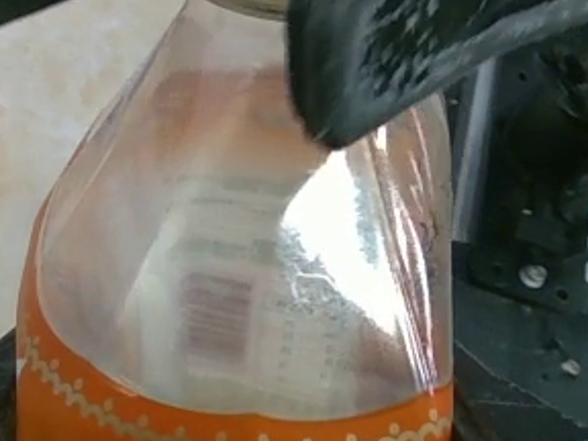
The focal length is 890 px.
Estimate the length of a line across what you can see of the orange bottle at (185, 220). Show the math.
Real span ≈ 4.8 cm
Edge pixels: (39, 220), (448, 220)
Span in pixels = 448 − 39 = 409 px
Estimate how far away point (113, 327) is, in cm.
9.3
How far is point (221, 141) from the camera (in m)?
0.092
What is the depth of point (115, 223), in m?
0.096
